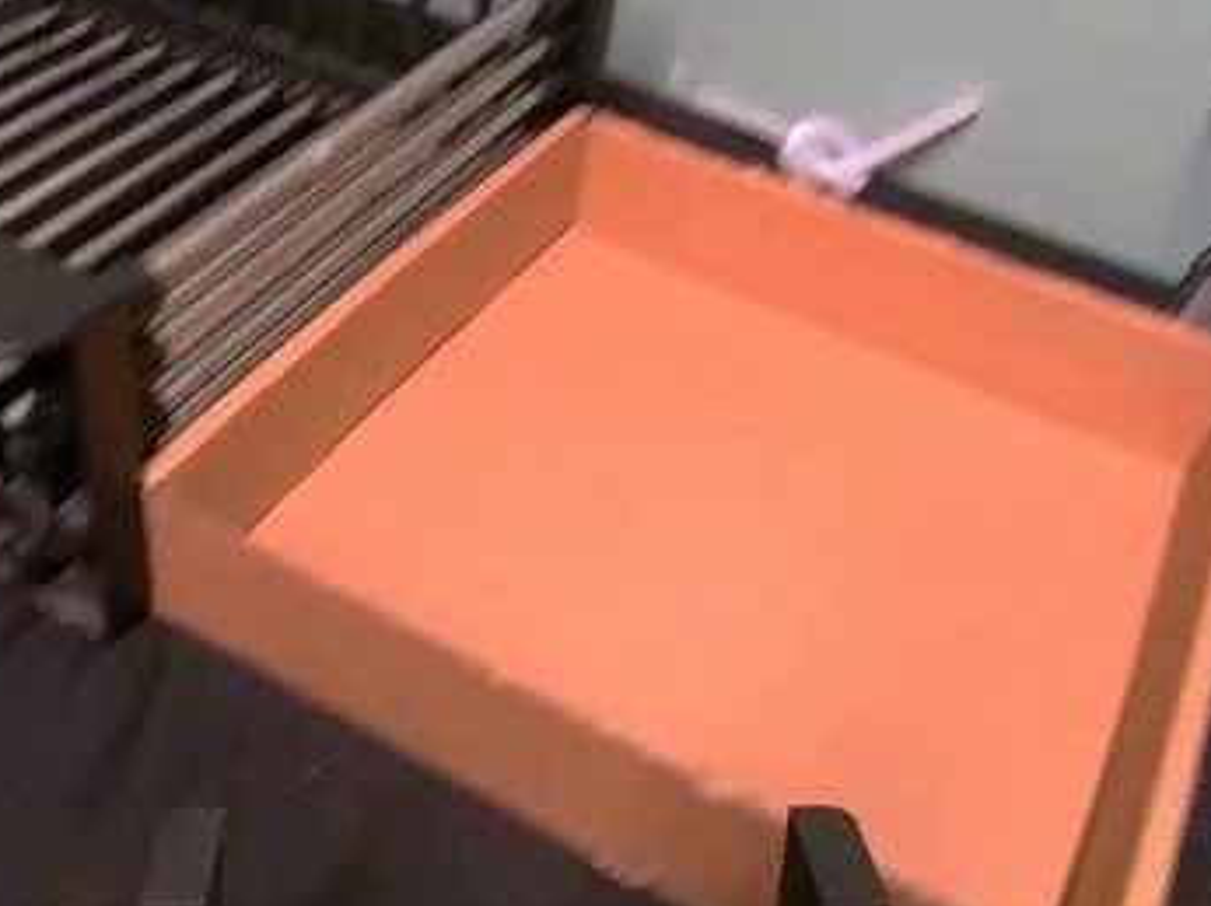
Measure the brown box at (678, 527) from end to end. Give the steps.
Actual span ≈ 20.2 cm
Edge pixels: (262, 369), (1207, 729)
Apparent span = √((1207 - 262)² + (729 - 369)²) = 1011 px
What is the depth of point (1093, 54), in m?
0.417
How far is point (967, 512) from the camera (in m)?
0.347
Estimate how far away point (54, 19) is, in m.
0.494
